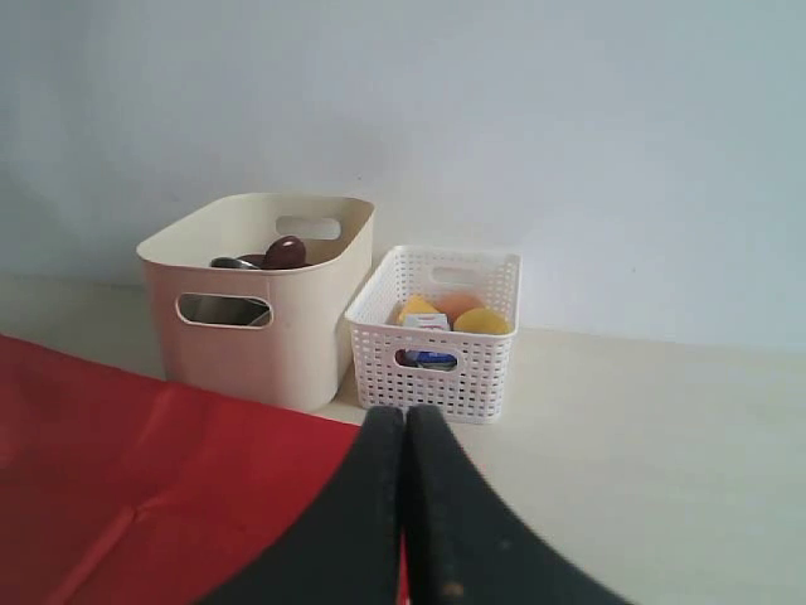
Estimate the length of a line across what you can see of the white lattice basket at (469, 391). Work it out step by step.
True span ≈ 13.3 cm
Edges: (350, 326), (511, 340)
Span in pixels = √((511 − 350)² + (340 − 326)²) = 162 px
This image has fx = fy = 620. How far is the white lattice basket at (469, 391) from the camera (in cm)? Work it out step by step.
Distance from the camera = focal length × true span / span in pixels = 620 × 13.3 / 162 = 50.9 cm
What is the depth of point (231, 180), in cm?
72.5
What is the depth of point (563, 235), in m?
0.660
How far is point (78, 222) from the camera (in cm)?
79.9
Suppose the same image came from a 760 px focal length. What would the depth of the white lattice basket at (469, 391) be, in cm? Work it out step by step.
Distance from the camera = focal length × true span / span in pixels = 760 × 13.3 / 162 = 62.4 cm
